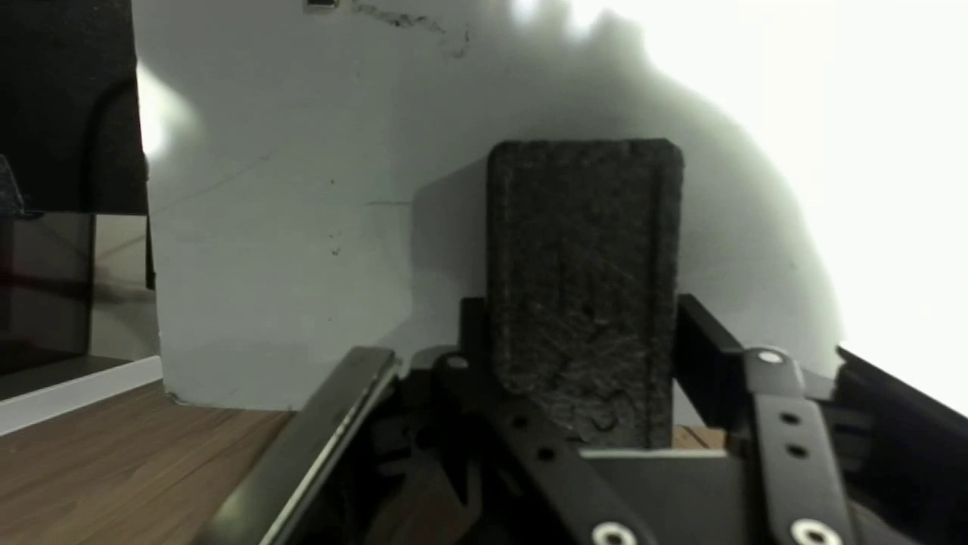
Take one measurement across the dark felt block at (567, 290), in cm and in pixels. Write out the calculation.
Real size ≈ 5.1 cm
Edge pixels: (486, 288), (676, 294)
Size in pixels = sqrt((676 - 486)^2 + (294 - 288)^2) = 190 px
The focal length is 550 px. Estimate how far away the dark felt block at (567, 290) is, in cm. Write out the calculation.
Distance from the camera = focal length * real size / size in pixels = 550 * 5.1 / 190 = 14.8 cm
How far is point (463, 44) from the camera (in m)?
0.175
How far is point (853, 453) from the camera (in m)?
0.116
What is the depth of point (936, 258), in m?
0.158
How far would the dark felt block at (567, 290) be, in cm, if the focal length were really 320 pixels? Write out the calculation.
Distance from the camera = focal length * real size / size in pixels = 320 * 5.1 / 190 = 8.6 cm
